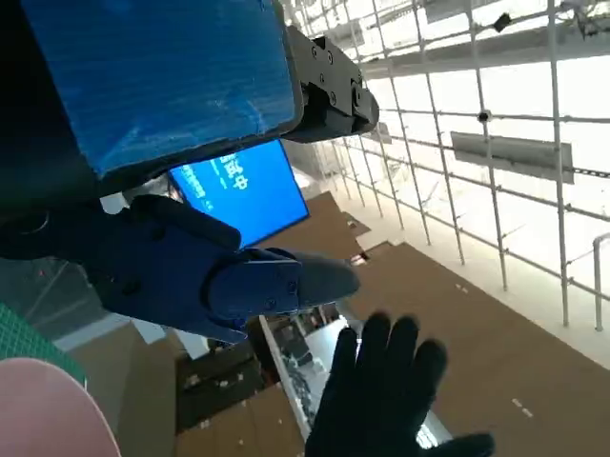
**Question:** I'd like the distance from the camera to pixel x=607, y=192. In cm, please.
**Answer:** 224.8 centimeters from the camera.

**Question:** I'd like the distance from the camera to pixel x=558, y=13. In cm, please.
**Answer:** 204.8 centimeters from the camera.

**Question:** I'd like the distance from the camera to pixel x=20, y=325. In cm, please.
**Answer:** 43.6 centimeters from the camera.

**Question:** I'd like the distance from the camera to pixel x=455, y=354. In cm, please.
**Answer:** 239.4 centimeters from the camera.

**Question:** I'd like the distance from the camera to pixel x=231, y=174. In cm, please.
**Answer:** 111.4 centimeters from the camera.

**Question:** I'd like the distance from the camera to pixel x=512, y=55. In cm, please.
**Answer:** 240.3 centimeters from the camera.

